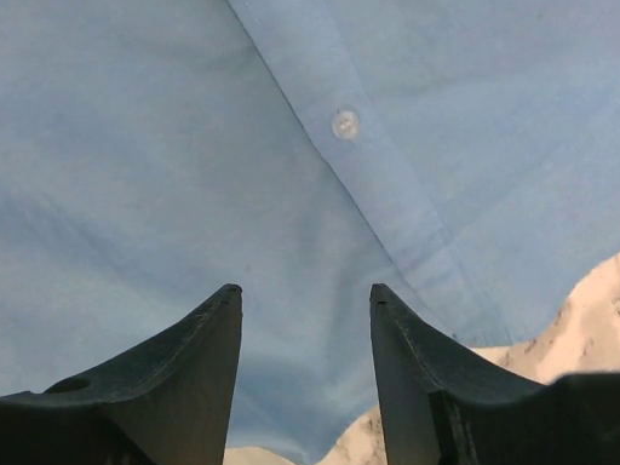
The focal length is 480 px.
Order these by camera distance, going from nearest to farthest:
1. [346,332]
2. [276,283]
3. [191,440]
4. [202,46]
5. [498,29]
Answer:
1. [191,440]
2. [202,46]
3. [498,29]
4. [276,283]
5. [346,332]

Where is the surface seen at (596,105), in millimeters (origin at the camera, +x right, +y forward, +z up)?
(136, 219, 60)

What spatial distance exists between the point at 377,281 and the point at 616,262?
0.470 ft

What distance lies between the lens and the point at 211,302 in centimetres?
12.9

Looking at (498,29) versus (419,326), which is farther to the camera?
(498,29)

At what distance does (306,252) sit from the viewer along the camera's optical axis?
0.727 ft

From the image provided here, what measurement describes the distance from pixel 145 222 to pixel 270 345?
0.087m

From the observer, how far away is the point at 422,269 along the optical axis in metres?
0.241

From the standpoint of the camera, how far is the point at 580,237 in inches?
9.86

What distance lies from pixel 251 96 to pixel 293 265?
8.0 centimetres

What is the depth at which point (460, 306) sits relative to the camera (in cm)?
25.6

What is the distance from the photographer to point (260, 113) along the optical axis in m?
0.189

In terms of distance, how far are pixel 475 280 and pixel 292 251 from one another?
0.102 m

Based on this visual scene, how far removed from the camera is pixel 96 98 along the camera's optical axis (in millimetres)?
176

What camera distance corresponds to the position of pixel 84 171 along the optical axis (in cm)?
18.7

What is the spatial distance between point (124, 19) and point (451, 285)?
191 mm

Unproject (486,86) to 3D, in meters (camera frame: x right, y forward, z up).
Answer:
(0.077, 0.206, 0.064)

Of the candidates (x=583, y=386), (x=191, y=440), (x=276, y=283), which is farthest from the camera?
(x=276, y=283)

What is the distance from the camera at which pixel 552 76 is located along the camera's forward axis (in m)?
0.209

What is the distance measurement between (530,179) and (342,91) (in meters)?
0.109

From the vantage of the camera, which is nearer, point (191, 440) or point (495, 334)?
point (191, 440)

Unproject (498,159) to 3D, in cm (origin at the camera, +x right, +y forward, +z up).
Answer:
(8.9, 22.2, 3.5)

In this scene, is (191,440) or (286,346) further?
(286,346)
